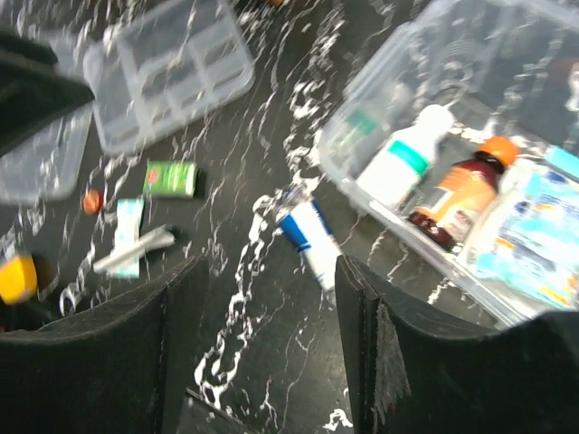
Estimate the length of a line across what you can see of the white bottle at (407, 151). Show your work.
Physical size ≈ 3.9 cm
Endpoints: (391, 138), (428, 167)
Apparent size = √((428 − 391)² + (167 − 138)²) = 47 px
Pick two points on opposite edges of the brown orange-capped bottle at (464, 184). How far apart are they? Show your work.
Physical size ≈ 3.9 cm
Endpoints: (449, 172), (489, 204)
Apparent size = √((489 − 449)² + (204 − 172)²) = 51 px
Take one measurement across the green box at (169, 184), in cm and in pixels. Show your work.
Physical size ≈ 3.8 cm
Endpoints: (169, 196), (170, 162)
Apparent size = √((170 − 169)² + (196 − 162)²) = 34 px
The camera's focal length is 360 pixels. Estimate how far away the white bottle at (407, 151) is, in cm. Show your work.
Depth = focal length × physical size ÷ apparent size = 360 × 3.9 ÷ 47 = 29.9 cm
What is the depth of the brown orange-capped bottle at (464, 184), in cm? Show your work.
Depth = focal length × physical size ÷ apparent size = 360 × 3.9 ÷ 51 = 27.5 cm
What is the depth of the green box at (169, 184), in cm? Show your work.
Depth = focal length × physical size ÷ apparent size = 360 × 3.8 ÷ 34 = 40.2 cm
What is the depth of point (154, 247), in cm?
40.0
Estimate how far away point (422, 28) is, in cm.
23.3
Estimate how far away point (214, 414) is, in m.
0.35
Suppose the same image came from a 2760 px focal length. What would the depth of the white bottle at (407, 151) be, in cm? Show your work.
Depth = focal length × physical size ÷ apparent size = 2760 × 3.9 ÷ 47 = 229.0 cm
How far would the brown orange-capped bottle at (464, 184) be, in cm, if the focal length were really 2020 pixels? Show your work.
Depth = focal length × physical size ÷ apparent size = 2020 × 3.9 ÷ 51 = 154.5 cm
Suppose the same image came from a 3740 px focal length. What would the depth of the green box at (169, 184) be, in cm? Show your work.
Depth = focal length × physical size ÷ apparent size = 3740 × 3.8 ÷ 34 = 418.0 cm
